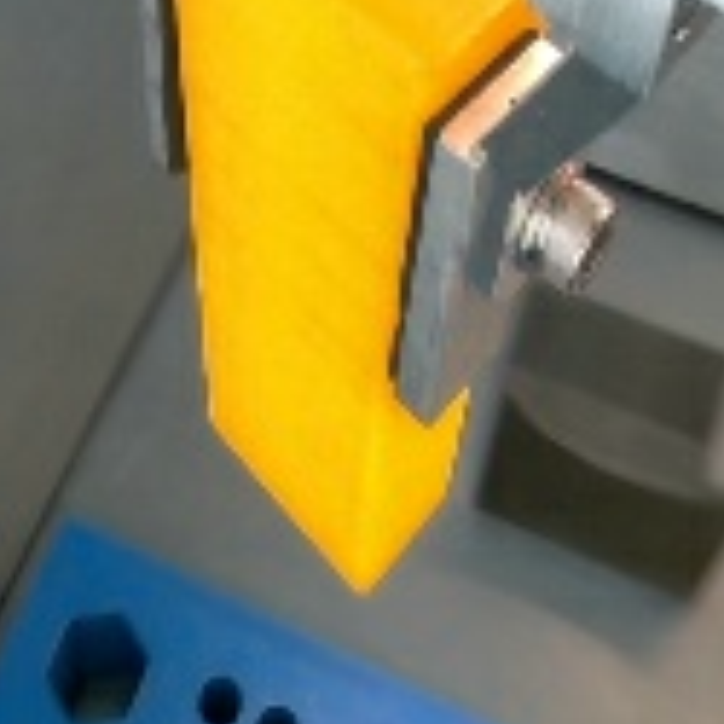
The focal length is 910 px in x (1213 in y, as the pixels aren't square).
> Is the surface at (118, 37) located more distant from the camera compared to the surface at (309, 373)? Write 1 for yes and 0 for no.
1
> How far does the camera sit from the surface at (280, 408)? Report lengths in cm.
17.3cm
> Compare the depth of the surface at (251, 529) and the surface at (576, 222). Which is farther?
the surface at (251, 529)
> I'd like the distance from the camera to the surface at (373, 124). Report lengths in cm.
11.9cm
